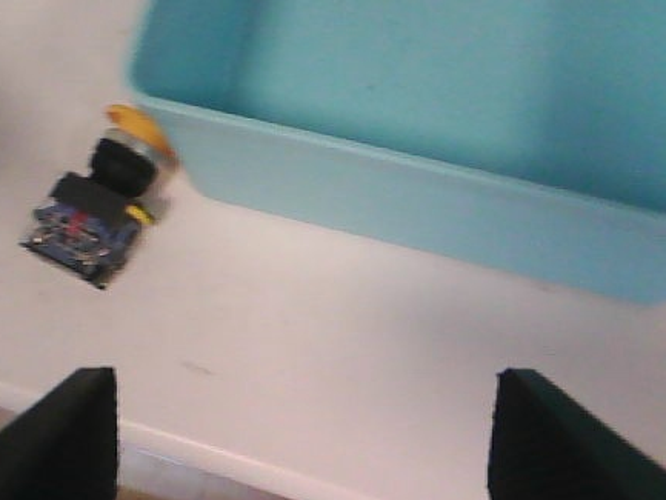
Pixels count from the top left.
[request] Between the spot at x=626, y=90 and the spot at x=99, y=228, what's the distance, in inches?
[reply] 10.5 in
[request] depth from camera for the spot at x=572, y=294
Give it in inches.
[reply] 13.8 in
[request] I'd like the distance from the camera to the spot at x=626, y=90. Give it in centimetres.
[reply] 38.8 cm
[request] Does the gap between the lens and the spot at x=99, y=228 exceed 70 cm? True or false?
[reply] False
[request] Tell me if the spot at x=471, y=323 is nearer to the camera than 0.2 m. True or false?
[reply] False
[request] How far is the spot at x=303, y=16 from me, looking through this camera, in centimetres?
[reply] 38.9 cm
